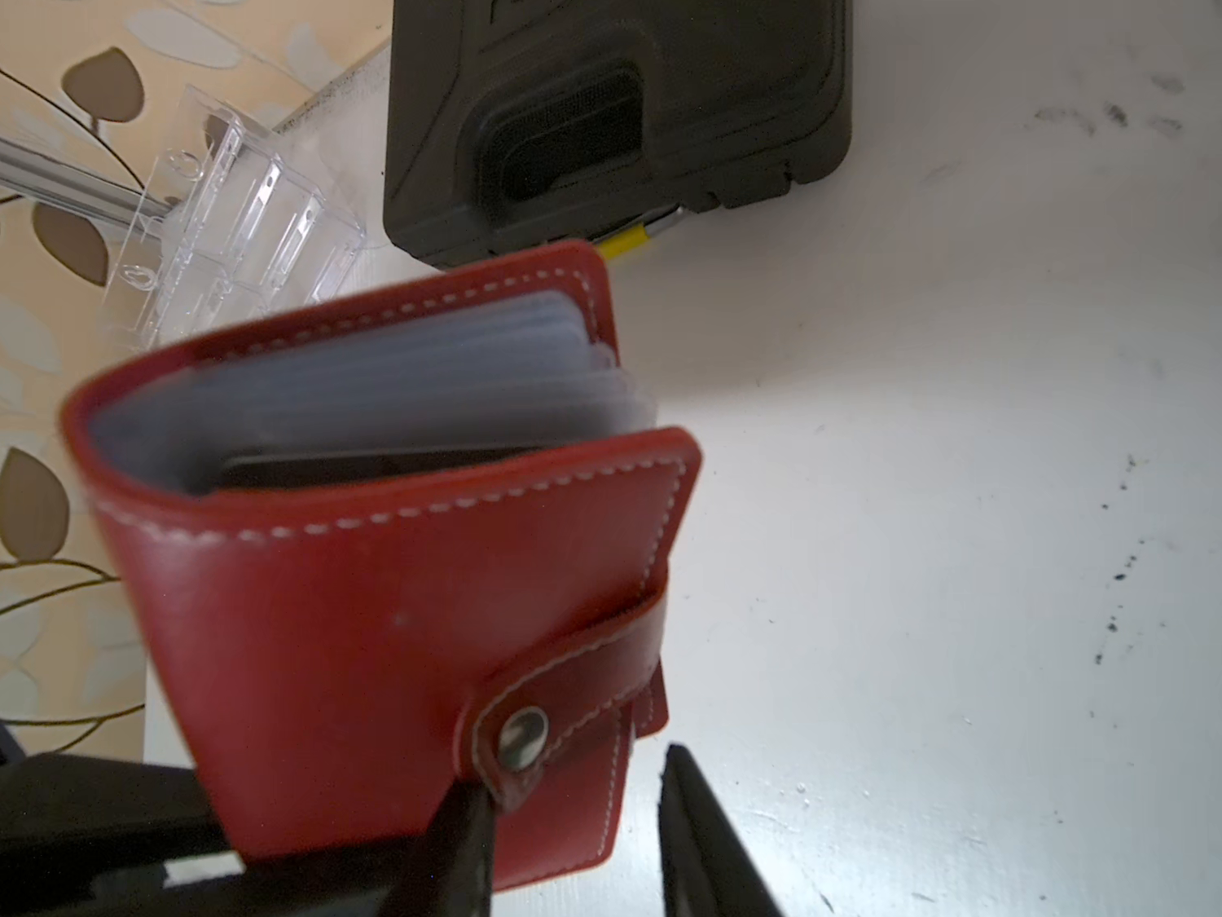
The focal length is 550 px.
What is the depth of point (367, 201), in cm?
41.4
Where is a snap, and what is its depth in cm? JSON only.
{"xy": [520, 739], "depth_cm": 8.2}
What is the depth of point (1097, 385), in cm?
18.6
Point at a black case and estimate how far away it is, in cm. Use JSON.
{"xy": [622, 103], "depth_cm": 23.4}
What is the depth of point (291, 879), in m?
0.086
